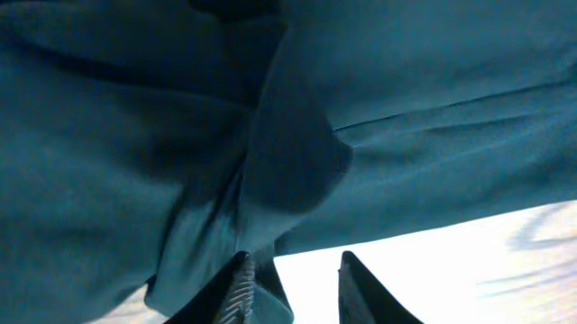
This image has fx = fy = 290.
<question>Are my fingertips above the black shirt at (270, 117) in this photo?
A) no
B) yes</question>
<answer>A) no</answer>
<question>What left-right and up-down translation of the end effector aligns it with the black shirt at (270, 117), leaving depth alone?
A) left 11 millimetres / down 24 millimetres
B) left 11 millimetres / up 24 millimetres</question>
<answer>B) left 11 millimetres / up 24 millimetres</answer>
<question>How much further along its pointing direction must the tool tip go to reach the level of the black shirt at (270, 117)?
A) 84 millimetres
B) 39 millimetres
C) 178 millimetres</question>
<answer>A) 84 millimetres</answer>
